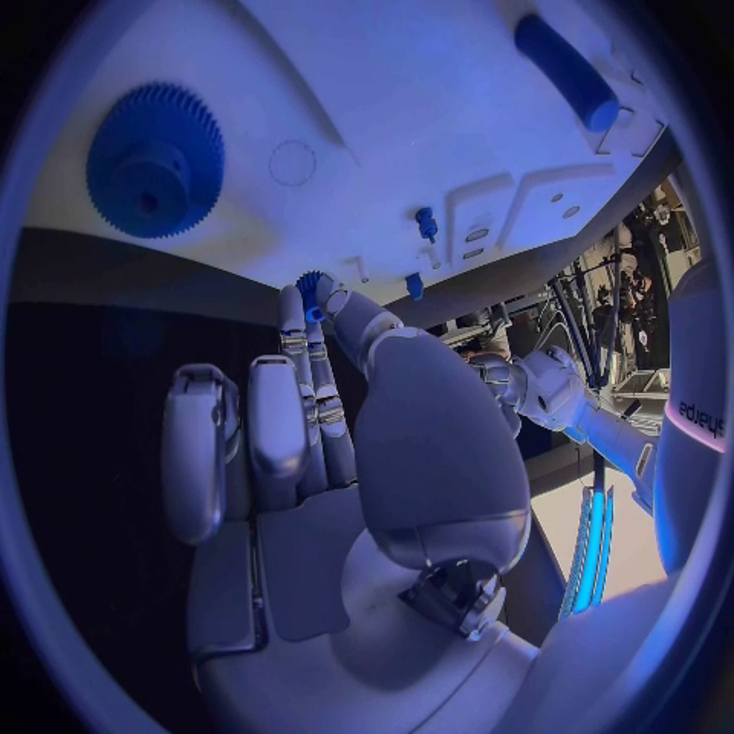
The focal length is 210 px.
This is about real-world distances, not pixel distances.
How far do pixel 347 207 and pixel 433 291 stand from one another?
0.240 meters

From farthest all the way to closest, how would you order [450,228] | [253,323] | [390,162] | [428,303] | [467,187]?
[428,303] → [253,323] → [450,228] → [467,187] → [390,162]

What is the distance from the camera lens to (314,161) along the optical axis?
8.0 cm

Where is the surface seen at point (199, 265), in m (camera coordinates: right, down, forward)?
(-0.122, -0.061, 0.119)

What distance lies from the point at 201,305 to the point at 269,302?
76 millimetres

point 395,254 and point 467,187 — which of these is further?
point 395,254

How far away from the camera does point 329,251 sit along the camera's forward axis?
0.156 meters

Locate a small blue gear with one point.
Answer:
(314, 289)

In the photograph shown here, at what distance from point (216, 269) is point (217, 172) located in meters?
0.088

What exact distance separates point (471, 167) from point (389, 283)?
6.15 inches

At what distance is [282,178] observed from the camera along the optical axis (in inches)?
3.26

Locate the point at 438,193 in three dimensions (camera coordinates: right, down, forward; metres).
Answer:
(0.054, -0.097, 0.119)

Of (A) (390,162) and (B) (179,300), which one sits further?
(B) (179,300)

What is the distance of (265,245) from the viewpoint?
0.124 meters

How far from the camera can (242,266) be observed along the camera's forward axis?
0.133m

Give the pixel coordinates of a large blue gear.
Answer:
(152, 158)

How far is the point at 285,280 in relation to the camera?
174 millimetres

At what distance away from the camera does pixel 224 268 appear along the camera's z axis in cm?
12.6

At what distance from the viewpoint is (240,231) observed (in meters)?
0.103
